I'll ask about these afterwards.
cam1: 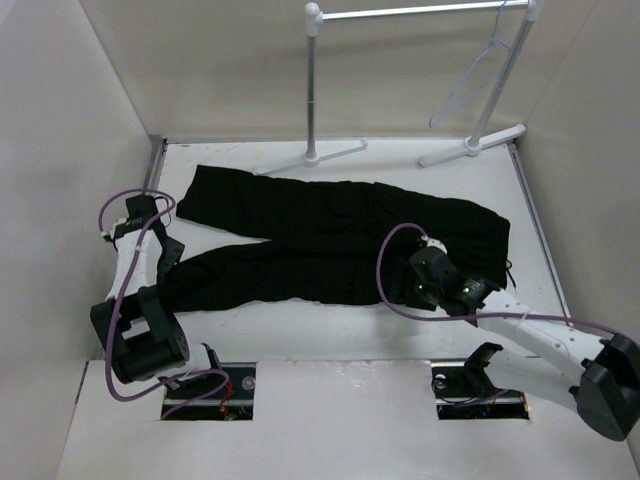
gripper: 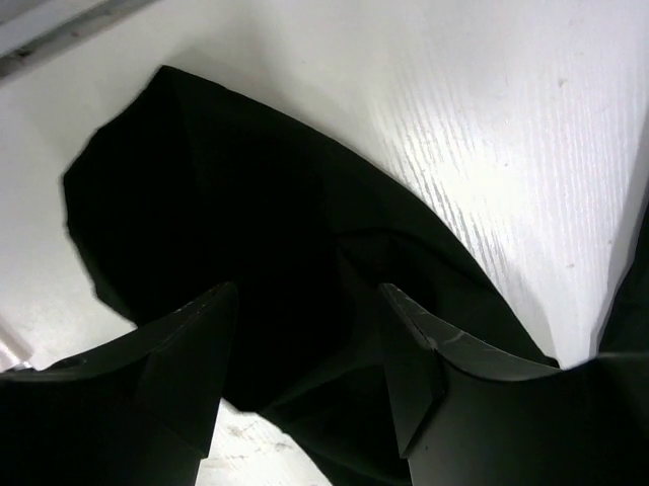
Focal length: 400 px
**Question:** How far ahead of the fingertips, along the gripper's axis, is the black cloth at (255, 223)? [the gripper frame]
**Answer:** About 2.3 inches along the axis.

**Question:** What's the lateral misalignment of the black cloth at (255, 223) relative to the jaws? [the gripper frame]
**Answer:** 1.2 inches to the left.

